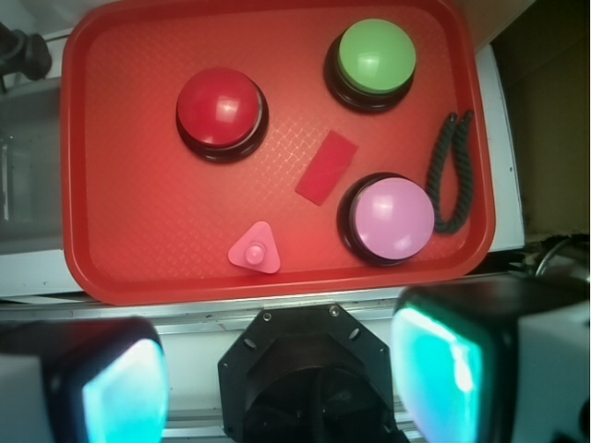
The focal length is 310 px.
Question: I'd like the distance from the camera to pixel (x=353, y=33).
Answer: ~25.8 centimetres.

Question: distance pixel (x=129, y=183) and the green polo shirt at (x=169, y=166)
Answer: Can't see any green polo shirt.

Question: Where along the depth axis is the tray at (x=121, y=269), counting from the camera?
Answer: ~27.0 centimetres.

